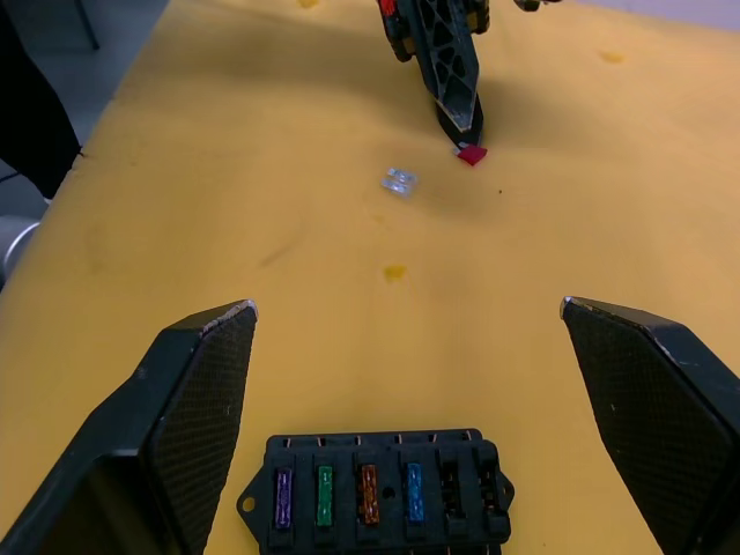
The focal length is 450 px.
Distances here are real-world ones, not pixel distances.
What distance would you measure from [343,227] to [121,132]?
14.2 centimetres

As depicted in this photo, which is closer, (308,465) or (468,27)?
(308,465)

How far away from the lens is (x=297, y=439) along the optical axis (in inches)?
7.11

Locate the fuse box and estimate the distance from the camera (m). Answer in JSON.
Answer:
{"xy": [380, 501], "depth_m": 0.159}

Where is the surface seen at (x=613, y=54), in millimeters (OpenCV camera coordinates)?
(204, -182, 375)

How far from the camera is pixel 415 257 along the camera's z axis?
24.3 centimetres

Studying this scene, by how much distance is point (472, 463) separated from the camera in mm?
170

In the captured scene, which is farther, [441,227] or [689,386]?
[441,227]

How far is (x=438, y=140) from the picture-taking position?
288 mm

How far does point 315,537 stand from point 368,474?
2.6 cm

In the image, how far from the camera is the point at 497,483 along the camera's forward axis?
0.166 meters

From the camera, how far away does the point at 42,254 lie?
21.5 cm

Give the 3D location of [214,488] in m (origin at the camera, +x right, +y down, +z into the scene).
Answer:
(-0.027, 0.037, 0.076)

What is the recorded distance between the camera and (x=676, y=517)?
0.066 meters

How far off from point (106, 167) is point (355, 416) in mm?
189

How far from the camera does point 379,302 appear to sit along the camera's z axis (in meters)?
0.226

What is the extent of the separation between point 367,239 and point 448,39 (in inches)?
4.95

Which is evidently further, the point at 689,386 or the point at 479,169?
the point at 479,169
